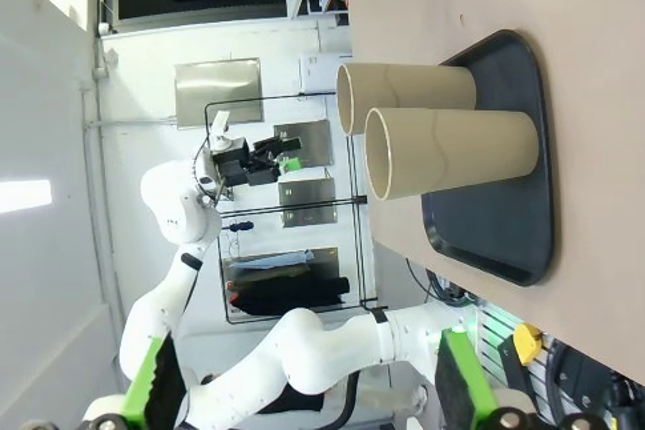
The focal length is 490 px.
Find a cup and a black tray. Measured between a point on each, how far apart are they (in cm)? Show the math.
Cup: pixel (367, 85), depth ≈ 52.2 cm
Black tray: pixel (495, 228), depth ≈ 53.5 cm
Gap across the image ≈ 22.1 cm
Depth gap = 53.5 − 52.2 = 1.3 cm
Straight-line distance = √(gap across the image² + depth gap²) = √(22.1² + 1.3²) = 22.1 cm
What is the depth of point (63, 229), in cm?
355.1
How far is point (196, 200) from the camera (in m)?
0.942
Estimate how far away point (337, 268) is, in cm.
437.0
